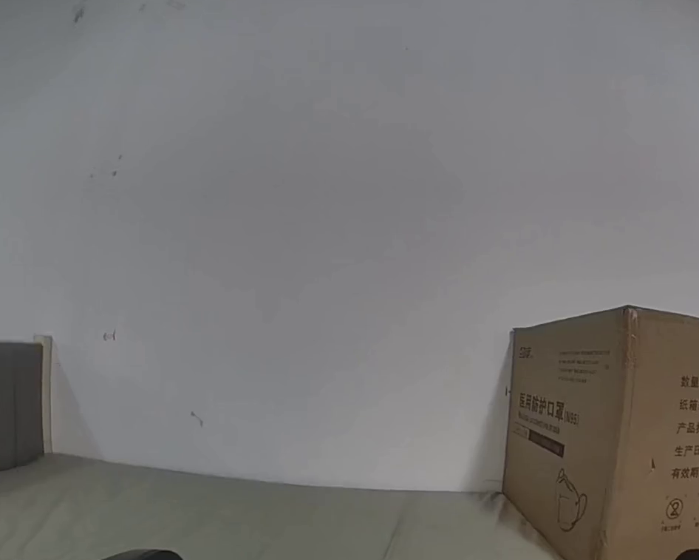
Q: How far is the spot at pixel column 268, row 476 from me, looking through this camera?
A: Measured from the camera, the spot at pixel column 268, row 476 is 113 centimeters away.
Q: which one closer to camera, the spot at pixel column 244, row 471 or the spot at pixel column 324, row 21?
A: When the spot at pixel column 244, row 471 and the spot at pixel column 324, row 21 are compared by distance to the camera, the closer is the spot at pixel column 244, row 471.
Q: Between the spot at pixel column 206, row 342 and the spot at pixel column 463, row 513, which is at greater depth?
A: From the camera's viewpoint, the farther of the spot at pixel column 206, row 342 and the spot at pixel column 463, row 513 is the spot at pixel column 206, row 342.
